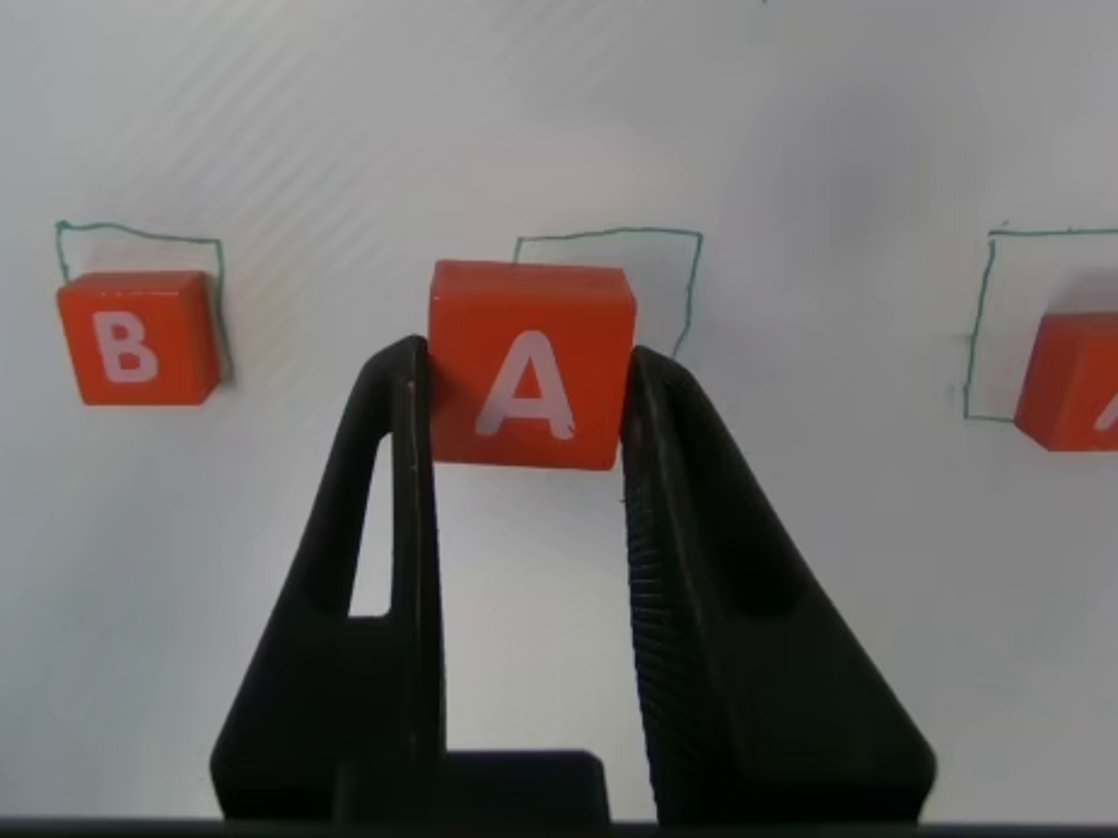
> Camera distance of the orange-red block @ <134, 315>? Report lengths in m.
Approx. 0.176 m.
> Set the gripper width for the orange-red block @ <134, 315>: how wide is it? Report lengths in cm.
Approx. 3.2 cm.
